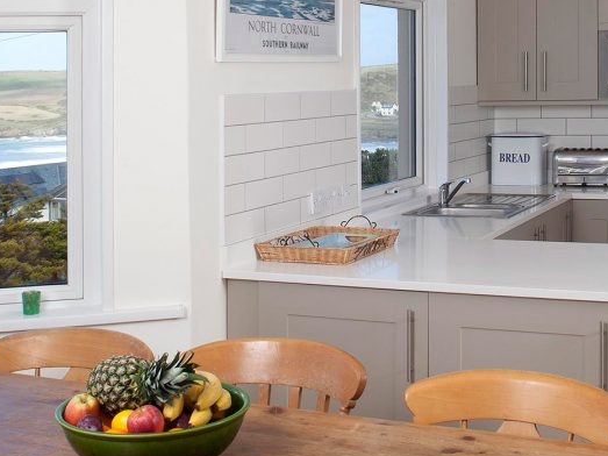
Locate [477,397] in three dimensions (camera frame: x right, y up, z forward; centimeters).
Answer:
(38, -37, 254)

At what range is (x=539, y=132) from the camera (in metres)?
6.79

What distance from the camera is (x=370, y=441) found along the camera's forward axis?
7.68ft

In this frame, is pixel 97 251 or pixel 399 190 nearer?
pixel 97 251

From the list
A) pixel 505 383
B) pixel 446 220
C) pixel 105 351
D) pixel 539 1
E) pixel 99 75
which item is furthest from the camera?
pixel 539 1

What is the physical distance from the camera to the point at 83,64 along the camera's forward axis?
374 centimetres

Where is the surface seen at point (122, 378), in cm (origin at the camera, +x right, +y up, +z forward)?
(-32, -27, 207)

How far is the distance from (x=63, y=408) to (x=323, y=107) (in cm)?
262

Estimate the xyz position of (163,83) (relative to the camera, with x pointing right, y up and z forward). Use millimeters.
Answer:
(-443, 457, 3651)

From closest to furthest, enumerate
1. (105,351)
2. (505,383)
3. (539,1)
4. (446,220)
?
(505,383), (105,351), (446,220), (539,1)

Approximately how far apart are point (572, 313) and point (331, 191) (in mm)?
1523

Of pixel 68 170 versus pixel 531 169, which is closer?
pixel 68 170

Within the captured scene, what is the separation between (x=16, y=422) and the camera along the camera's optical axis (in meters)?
2.52

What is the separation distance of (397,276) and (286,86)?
966mm

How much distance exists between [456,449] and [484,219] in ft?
9.45

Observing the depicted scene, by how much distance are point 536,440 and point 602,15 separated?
14.3 ft

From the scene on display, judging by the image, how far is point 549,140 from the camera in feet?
22.2

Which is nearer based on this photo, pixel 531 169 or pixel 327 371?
pixel 327 371

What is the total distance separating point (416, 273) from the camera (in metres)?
3.71

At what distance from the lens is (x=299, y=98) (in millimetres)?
4358

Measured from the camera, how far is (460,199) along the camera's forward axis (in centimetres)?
574

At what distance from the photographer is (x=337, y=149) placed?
15.5 feet

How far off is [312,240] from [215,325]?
0.56m
